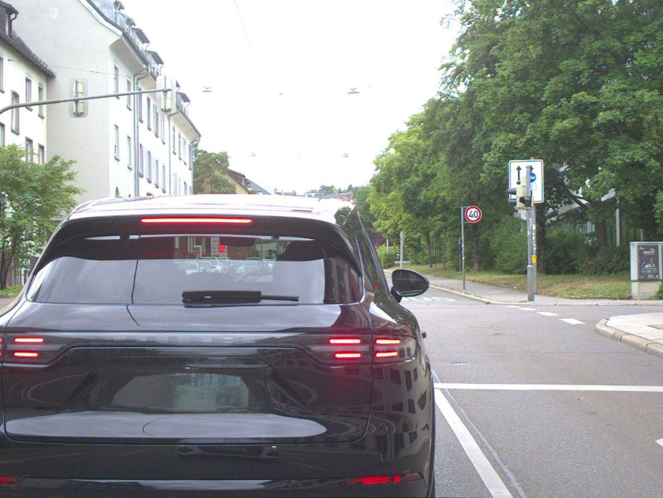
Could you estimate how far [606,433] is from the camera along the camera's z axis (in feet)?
35.5

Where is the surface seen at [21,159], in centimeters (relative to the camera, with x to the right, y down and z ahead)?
(-1146, -329, 5262)

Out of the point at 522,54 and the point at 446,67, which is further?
the point at 446,67

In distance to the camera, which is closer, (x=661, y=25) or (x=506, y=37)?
(x=661, y=25)

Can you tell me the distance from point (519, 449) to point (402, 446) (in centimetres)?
485

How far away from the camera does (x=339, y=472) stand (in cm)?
536

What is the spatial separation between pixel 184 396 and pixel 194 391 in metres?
0.05

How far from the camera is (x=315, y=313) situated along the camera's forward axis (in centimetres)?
525

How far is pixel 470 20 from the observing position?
53.7 m

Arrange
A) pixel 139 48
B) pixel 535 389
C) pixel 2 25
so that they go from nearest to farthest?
pixel 535 389 → pixel 2 25 → pixel 139 48

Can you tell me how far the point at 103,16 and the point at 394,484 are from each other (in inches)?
2583

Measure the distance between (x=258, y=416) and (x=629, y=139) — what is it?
37.1m

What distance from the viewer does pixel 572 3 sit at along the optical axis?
140 feet

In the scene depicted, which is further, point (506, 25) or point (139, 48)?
point (139, 48)

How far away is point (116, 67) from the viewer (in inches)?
2707

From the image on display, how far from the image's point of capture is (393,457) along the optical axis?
17.6 ft

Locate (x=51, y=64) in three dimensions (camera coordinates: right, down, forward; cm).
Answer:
(-1281, -836, 6520)

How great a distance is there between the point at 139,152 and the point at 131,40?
729 cm

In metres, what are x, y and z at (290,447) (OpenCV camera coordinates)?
(-0.15, 0.74, 5.31)

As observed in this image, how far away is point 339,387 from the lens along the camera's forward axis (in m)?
5.35

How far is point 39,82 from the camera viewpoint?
63882mm

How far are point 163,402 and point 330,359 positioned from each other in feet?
2.13

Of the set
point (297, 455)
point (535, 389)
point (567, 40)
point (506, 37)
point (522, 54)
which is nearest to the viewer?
point (297, 455)
